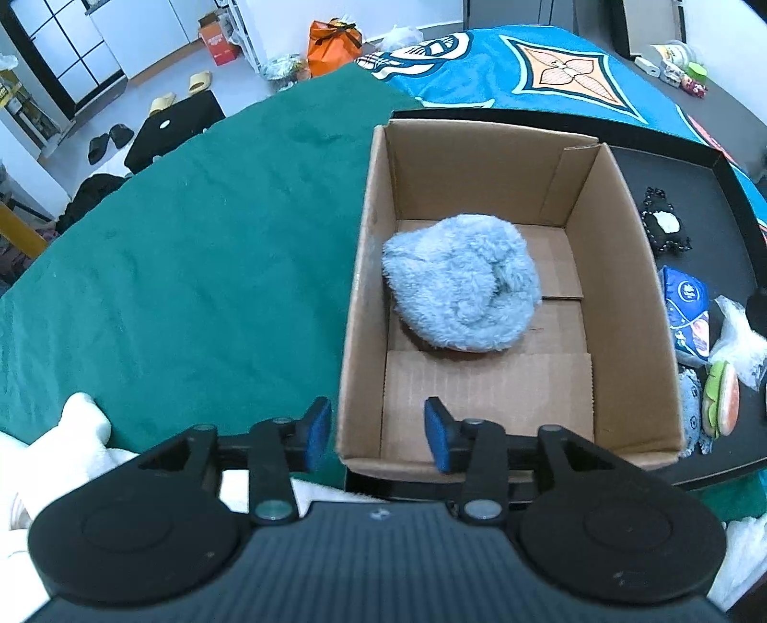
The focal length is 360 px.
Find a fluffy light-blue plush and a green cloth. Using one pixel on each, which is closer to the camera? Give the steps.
Fluffy light-blue plush: at (461, 278), depth ≈ 17.5 cm
Green cloth: at (195, 299), depth ≈ 29.1 cm
Compare the depths: 17.5 < 29.1
Closer to the camera: fluffy light-blue plush
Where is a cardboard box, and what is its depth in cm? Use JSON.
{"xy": [592, 366], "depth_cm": 20.3}
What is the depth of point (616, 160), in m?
0.280
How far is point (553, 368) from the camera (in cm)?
20.4
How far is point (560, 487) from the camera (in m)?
0.061
